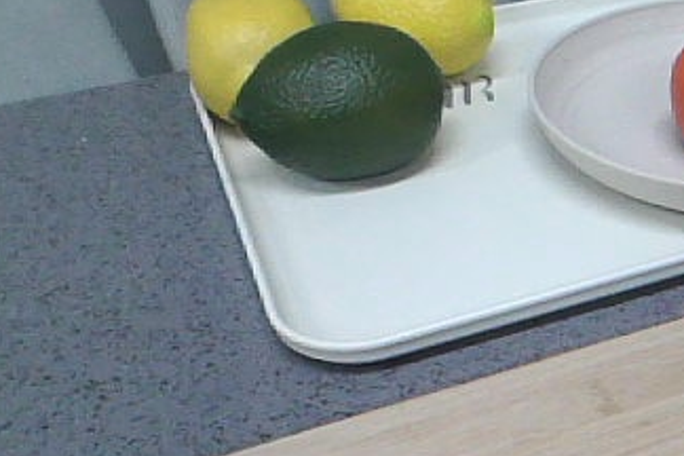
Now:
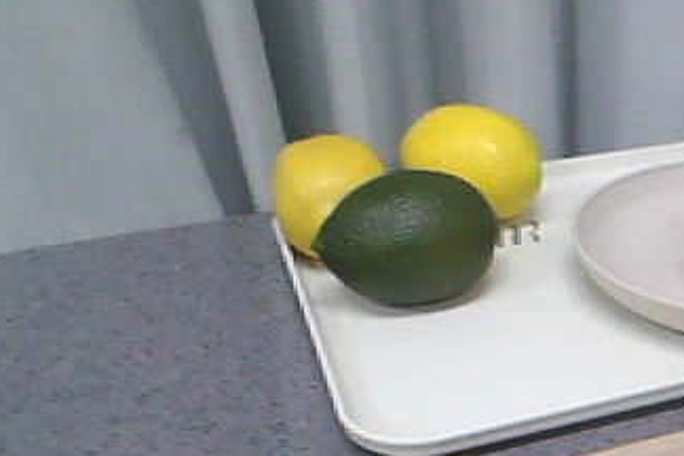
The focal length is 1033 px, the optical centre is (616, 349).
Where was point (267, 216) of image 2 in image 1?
[183, 76]
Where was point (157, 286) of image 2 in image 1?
[60, 163]
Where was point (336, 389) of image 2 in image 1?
[264, 284]
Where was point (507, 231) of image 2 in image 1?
[457, 88]
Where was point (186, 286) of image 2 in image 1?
[94, 162]
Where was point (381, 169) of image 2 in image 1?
[308, 21]
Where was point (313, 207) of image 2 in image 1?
[230, 68]
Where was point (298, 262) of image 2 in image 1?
[219, 131]
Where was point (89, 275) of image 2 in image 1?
out of view
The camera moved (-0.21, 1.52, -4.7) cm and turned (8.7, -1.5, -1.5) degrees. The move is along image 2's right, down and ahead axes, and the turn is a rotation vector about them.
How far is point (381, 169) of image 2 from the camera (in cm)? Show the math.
Match in image 1: (308, 21)
Lens distortion: small
Without the rotation = (308, 21) rotated by (-8.7, 1.5, 1.5) degrees = (354, 181)
Shift in x = 354 − 381 = -27 px
Pixels from centre = 354 − 616 = -262 px
Depth = (focal length × move right − pixels from centre × move ahead) / shift = (1033 × (-0.21) − (-262) × (-4.7)) / (-27) = (-216.93 − 1231.4) / (-27) = -1448.33 / (-27) = 53.6 cm
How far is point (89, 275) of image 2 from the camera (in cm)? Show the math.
Match in image 1: out of view, so can't triangulate
Depth ≈ 54.8 cm
